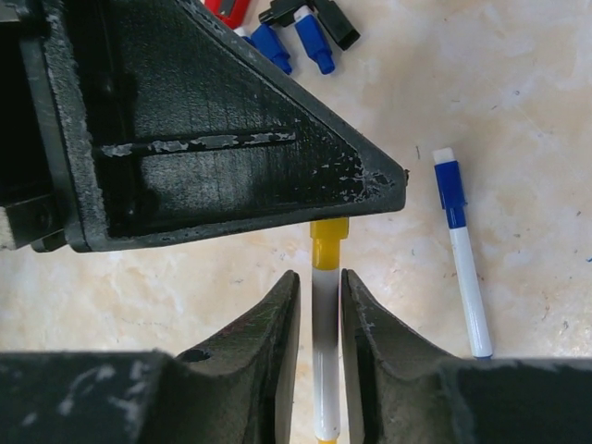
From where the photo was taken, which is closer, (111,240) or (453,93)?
(111,240)

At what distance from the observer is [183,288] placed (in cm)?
29.9

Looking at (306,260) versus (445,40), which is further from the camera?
(306,260)

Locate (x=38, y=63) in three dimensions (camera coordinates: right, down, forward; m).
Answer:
(-0.053, -0.033, 0.088)

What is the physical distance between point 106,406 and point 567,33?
0.229 meters

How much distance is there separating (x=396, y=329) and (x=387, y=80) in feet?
0.561

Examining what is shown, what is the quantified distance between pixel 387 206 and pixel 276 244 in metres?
0.152

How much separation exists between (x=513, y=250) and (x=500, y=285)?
0.063 feet

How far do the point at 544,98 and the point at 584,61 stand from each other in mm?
23

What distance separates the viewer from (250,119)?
0.342ft

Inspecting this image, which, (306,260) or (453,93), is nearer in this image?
(453,93)

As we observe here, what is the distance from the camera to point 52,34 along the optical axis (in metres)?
0.086

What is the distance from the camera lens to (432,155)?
210 mm

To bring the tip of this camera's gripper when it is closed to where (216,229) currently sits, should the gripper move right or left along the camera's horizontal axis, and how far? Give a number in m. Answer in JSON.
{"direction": "left", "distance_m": 0.030}

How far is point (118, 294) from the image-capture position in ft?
1.094

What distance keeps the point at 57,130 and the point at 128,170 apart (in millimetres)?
17

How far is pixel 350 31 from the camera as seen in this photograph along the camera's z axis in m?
0.220

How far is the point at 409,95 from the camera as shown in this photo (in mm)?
215

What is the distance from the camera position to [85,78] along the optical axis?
0.091 metres

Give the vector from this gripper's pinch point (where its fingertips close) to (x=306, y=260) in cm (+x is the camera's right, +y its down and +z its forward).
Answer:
(-0.2, 0.2, 10.1)

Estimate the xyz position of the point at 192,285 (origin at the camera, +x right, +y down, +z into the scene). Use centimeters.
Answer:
(-7.3, 4.6, 29.5)

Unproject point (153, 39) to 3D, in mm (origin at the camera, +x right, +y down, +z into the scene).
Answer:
(-34, -43, 98)

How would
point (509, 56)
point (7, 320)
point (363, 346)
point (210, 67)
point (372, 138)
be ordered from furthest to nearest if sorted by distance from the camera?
point (7, 320) > point (372, 138) > point (509, 56) > point (210, 67) > point (363, 346)

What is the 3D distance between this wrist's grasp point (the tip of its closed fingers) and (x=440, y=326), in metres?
0.099

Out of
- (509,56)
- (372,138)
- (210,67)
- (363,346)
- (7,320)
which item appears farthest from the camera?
(7,320)

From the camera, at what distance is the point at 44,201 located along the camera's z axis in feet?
0.304

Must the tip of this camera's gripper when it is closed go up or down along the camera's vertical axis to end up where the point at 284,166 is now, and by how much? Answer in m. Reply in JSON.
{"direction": "up", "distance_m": 0.036}
